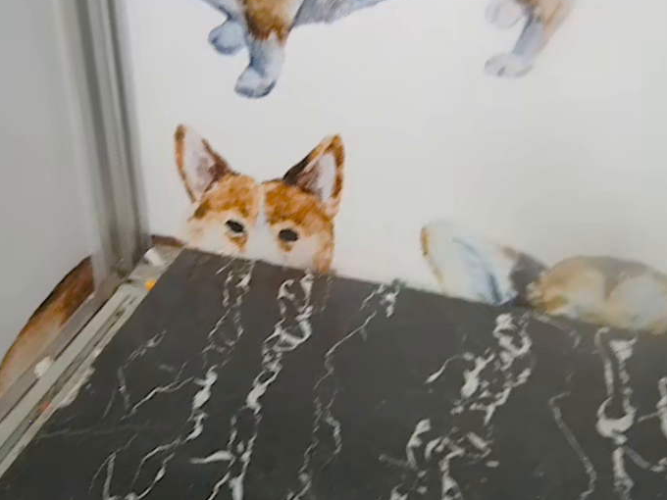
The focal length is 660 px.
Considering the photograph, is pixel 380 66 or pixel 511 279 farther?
pixel 511 279

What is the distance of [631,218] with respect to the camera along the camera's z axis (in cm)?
47.9

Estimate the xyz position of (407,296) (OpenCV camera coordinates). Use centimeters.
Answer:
(5.7, 3.2, 51.3)

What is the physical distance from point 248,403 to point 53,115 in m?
0.24

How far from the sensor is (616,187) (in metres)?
0.47

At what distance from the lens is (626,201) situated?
0.47 metres

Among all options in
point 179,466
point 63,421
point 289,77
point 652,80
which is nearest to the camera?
point 179,466

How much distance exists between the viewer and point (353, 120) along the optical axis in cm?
49.7

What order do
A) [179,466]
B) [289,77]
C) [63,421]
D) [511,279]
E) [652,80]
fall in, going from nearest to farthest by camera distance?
[179,466] → [63,421] → [652,80] → [289,77] → [511,279]

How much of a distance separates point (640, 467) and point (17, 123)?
43.9 centimetres

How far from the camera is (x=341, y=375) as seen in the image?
44.1cm

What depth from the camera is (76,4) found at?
18.09 inches

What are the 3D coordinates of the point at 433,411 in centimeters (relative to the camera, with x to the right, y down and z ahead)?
(6.1, 9.2, 41.4)

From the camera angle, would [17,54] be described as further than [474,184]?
No

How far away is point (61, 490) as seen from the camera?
36.3 cm

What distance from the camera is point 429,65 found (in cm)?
46.3

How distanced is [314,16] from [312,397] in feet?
0.81

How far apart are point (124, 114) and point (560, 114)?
33.3 centimetres

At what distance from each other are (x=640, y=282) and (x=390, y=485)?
26.0 centimetres

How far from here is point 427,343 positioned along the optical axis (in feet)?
1.53

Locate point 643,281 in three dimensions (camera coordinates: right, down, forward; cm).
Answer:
(23.5, 2.1, 50.0)

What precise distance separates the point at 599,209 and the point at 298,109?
236 mm

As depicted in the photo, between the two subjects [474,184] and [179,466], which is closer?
[179,466]
